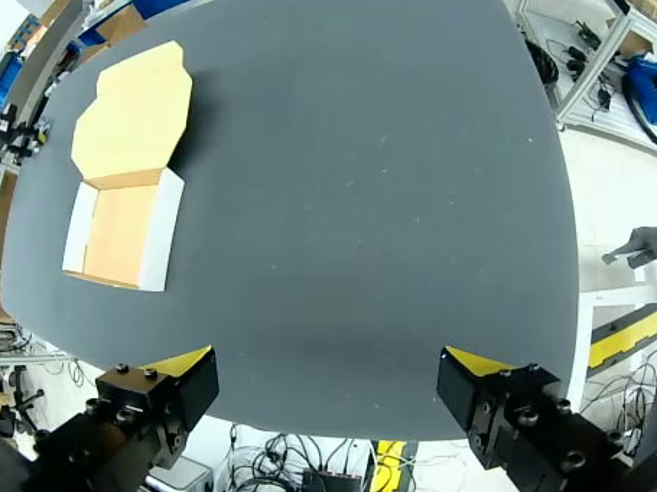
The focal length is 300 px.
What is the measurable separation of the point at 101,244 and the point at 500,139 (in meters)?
0.547

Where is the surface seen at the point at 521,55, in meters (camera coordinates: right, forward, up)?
(0.268, 0.297, 0.266)

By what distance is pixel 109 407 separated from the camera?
5.7 cm

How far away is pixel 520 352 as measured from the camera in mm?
241

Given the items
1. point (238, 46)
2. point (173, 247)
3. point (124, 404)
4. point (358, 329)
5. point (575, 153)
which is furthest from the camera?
point (575, 153)

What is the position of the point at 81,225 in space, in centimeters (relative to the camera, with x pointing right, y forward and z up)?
(-39.2, 36.5, 3.3)

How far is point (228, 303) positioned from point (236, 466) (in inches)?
38.50

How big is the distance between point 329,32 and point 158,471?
1.364m

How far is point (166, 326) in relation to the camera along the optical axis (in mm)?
315

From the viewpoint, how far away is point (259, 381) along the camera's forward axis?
0.929 feet

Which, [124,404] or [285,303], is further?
[285,303]

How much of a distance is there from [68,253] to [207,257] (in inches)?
10.66

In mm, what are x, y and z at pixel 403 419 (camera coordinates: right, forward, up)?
(71, 251, -165)

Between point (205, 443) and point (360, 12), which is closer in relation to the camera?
point (360, 12)

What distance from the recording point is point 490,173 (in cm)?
27.9

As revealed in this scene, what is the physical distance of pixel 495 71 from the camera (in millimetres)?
299

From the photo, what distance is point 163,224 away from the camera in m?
0.320

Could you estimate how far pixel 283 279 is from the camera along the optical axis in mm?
299

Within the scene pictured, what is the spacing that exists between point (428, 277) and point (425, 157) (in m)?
0.123

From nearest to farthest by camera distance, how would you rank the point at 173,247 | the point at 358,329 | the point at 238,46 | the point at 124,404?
1. the point at 124,404
2. the point at 358,329
3. the point at 173,247
4. the point at 238,46

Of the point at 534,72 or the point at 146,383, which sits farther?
the point at 534,72

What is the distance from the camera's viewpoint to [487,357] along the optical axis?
0.814 ft

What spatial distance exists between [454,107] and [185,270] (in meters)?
0.360
